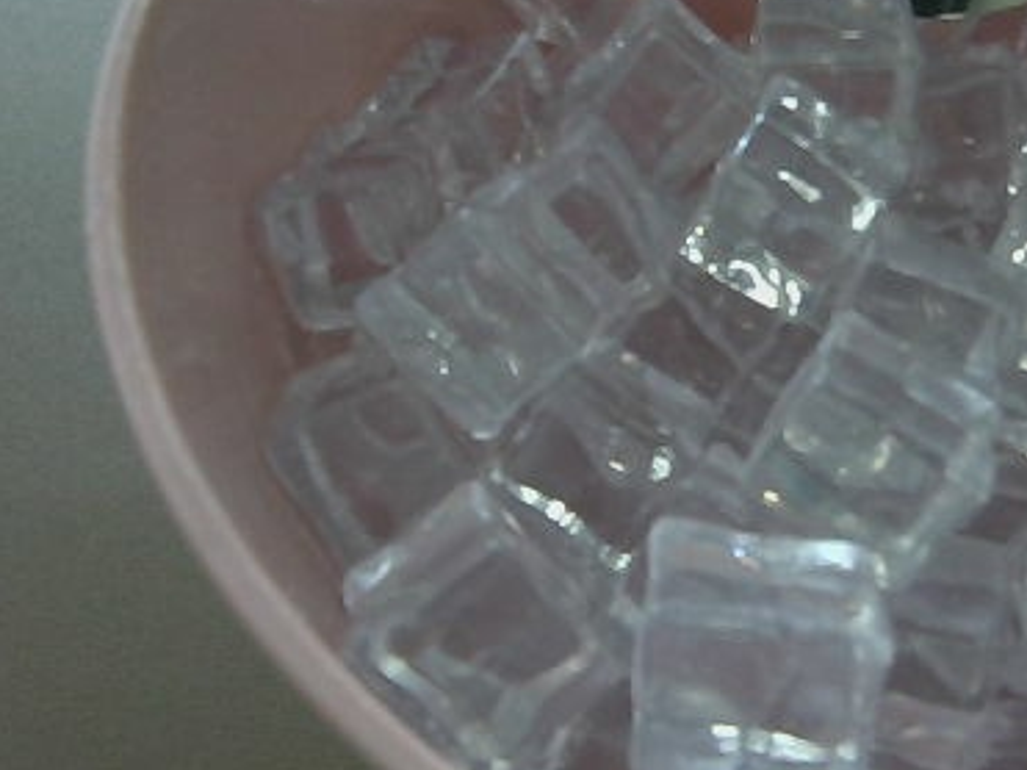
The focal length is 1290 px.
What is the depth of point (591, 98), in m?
0.189
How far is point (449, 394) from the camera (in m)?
0.155
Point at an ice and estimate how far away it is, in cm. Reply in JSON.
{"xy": [762, 641], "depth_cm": 13.2}
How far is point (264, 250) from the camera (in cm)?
16.4
